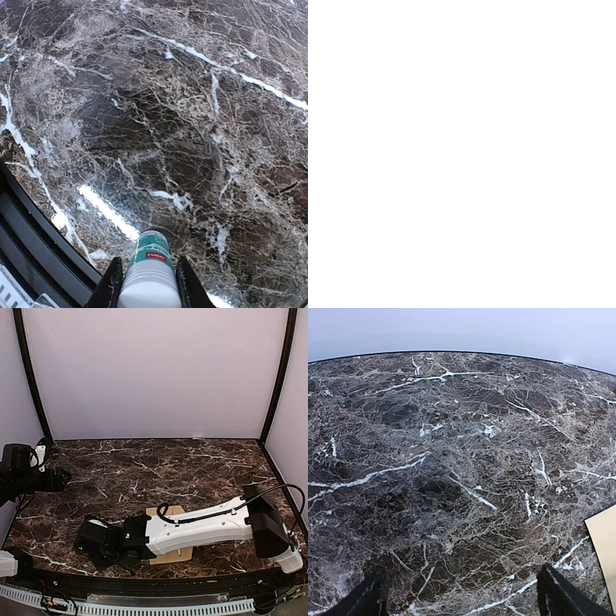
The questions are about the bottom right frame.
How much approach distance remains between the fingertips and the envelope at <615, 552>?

Approx. 14.7 cm

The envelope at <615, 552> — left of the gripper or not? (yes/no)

No

